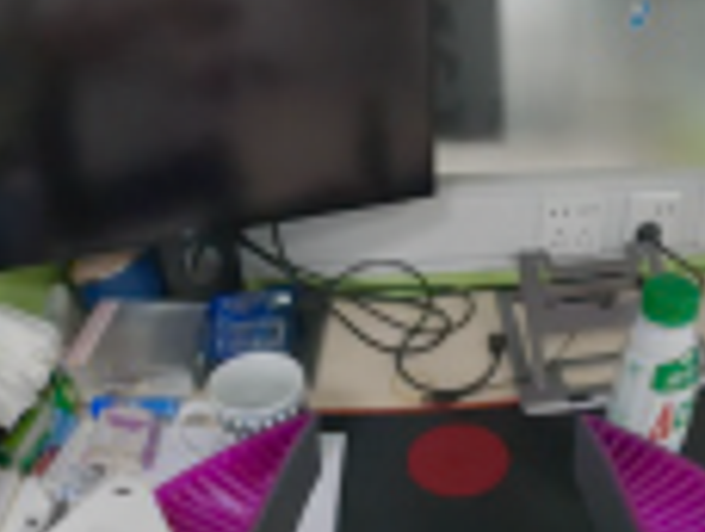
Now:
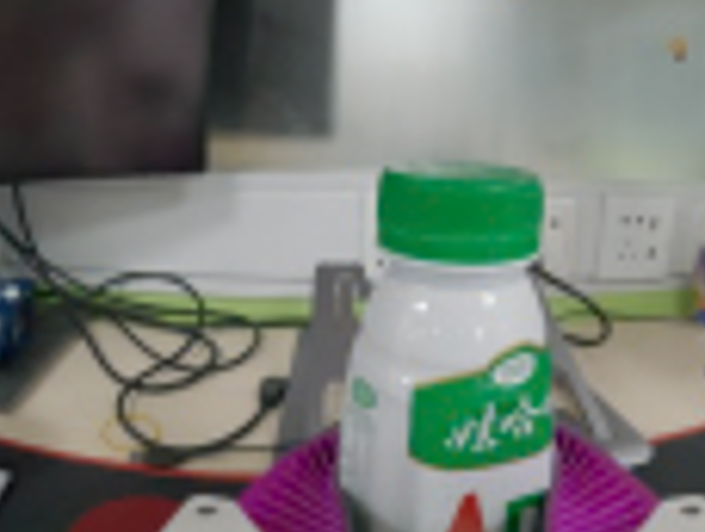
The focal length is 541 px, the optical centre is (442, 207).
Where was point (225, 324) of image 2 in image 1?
[440, 293]
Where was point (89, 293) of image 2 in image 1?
[330, 283]
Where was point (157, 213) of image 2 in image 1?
[383, 218]
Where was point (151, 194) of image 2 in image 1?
[378, 205]
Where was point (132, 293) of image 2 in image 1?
[366, 278]
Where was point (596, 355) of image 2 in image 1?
hidden
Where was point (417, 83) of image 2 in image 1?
[571, 110]
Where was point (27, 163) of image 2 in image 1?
[296, 205]
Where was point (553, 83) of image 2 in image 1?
[667, 103]
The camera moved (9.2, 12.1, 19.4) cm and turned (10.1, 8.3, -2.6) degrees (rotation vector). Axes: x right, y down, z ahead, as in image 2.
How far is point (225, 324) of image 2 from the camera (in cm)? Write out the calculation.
Match in image 1: (440, 293)
Lens distortion: too large to triangulate
Estimated depth ≈ 47.1 cm
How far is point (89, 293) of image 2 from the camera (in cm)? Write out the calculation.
Match in image 1: (330, 283)
Lens distortion: too large to triangulate
Estimated depth ≈ 43.7 cm
